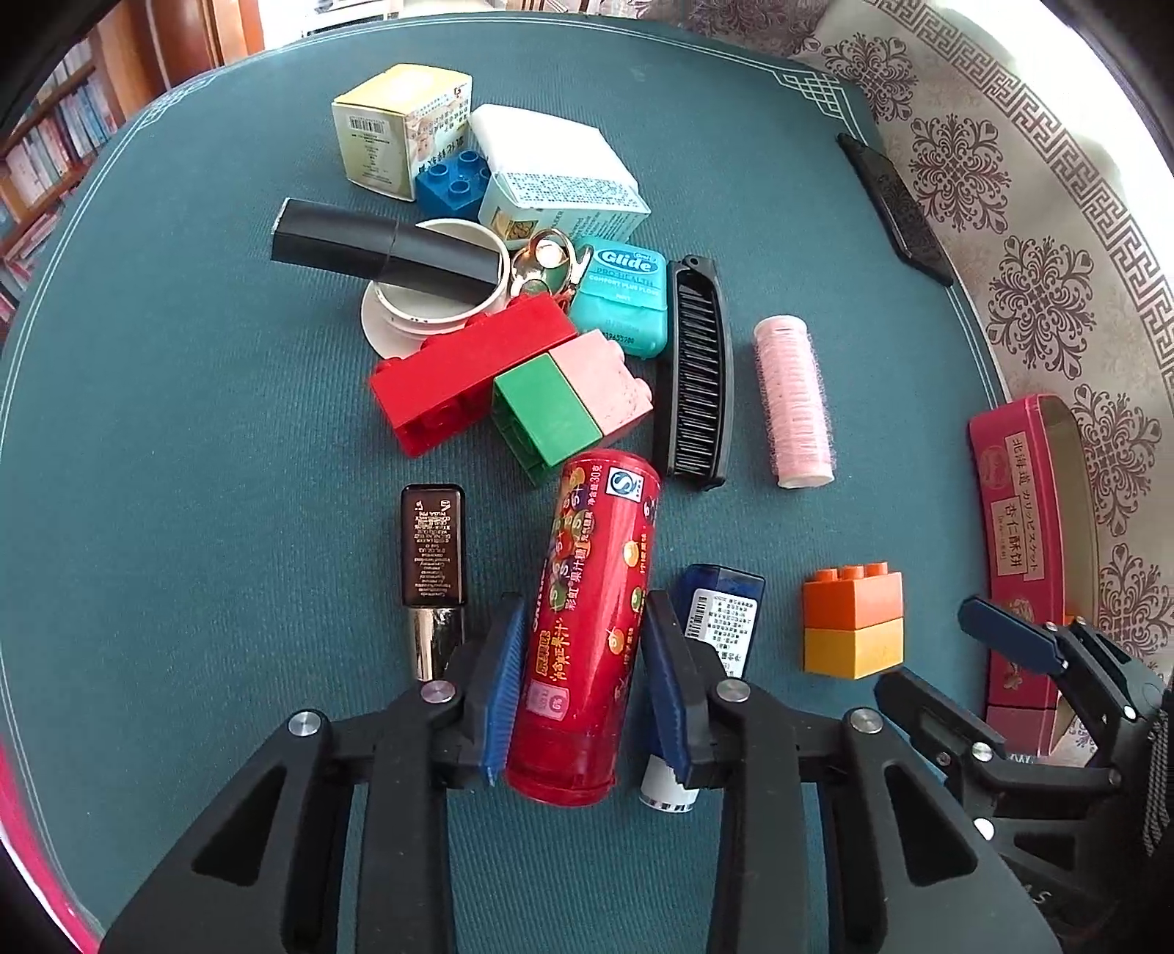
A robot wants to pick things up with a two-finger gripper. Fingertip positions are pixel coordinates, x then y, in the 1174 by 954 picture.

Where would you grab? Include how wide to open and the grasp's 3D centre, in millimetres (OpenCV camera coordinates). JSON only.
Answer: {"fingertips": [[726, 419], [834, 438]], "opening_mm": 58, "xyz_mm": [84, -25, 171]}

